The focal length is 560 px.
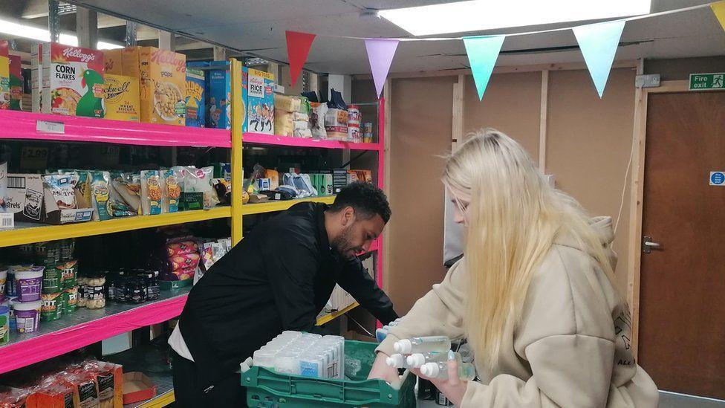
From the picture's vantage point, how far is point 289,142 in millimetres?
3467

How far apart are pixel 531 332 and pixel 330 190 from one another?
9.85 feet

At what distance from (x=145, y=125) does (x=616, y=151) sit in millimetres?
3458

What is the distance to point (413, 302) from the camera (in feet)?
16.2

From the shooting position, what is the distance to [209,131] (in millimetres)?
2773

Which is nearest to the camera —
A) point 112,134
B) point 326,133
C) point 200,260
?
point 112,134

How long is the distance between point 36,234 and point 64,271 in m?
0.40

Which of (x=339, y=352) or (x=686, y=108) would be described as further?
(x=686, y=108)

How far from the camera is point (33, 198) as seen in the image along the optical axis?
2076 millimetres

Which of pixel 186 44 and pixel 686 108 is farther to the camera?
pixel 686 108

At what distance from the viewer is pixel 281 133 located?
345 cm

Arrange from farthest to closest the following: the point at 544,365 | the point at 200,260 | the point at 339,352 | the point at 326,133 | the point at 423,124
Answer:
the point at 423,124
the point at 326,133
the point at 200,260
the point at 339,352
the point at 544,365

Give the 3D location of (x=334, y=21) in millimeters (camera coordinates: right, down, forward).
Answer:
(-143, -941, 2885)

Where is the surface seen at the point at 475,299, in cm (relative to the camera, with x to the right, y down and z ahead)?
(28, 24, 140)

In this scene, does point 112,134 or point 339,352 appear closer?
point 339,352

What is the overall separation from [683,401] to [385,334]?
3.45m

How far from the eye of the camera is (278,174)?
3.85 metres

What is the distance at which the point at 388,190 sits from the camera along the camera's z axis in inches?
197

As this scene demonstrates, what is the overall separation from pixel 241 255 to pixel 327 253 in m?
0.38

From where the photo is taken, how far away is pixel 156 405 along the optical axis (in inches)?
102

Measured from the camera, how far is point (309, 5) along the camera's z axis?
2.61 meters

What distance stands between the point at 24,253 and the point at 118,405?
0.75 m

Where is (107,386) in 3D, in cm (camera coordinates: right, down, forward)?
(-108, 77, 236)
